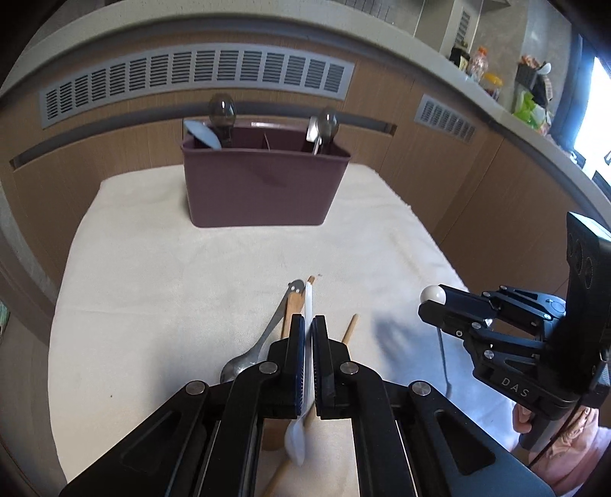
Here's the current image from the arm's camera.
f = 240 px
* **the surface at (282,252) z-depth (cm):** 26.3
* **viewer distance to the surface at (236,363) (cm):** 17.0
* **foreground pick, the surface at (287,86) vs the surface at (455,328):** surface at (455,328)
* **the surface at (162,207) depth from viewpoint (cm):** 27.1
